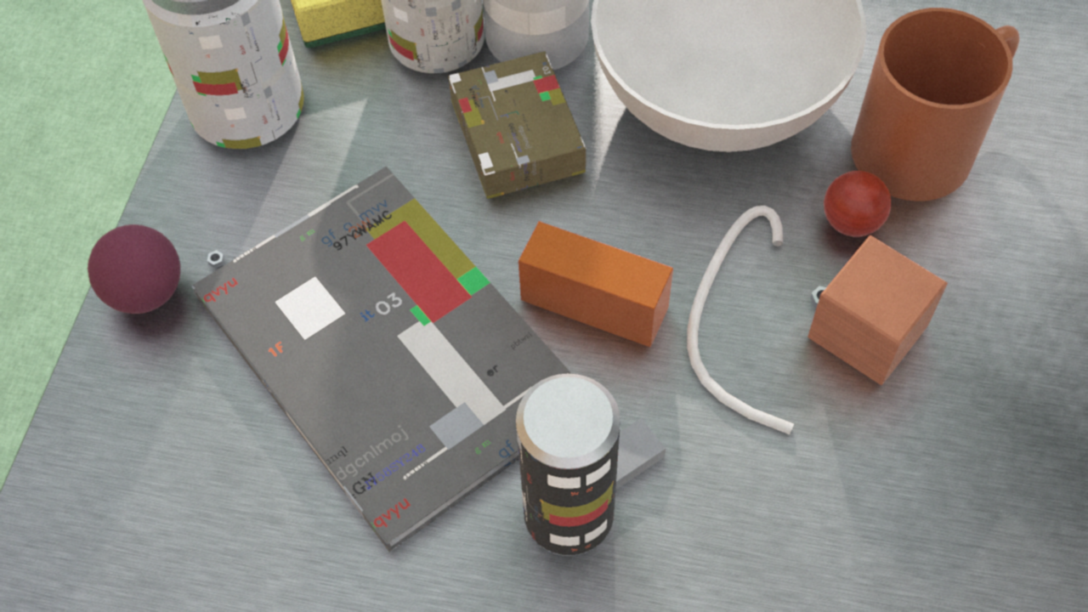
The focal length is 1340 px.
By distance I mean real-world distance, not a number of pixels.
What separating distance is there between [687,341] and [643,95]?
0.193m

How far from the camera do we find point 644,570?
2.536 ft

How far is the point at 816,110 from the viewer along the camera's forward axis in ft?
2.797

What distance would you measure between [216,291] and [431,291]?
13.8 cm

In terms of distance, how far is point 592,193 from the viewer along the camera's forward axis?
2.980 feet

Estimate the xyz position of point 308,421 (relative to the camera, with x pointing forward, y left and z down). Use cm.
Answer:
(81.0, 14.2, 7.0)

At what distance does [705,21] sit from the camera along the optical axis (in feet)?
3.179

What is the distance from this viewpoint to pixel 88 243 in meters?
1.851

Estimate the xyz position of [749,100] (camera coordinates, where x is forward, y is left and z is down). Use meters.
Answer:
(0.941, -0.144, -0.144)

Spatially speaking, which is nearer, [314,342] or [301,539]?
[301,539]

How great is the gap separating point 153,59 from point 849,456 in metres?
1.510

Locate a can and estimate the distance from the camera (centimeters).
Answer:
(568, 462), 66.5 centimeters

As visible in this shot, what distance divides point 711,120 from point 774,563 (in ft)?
1.052

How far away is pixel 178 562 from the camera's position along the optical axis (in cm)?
78.1

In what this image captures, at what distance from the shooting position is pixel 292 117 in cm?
93.1

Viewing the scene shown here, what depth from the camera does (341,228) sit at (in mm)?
881

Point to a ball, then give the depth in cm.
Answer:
[133,269], 82.3 cm

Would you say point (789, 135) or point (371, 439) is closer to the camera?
point (371, 439)

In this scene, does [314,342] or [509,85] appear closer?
[314,342]
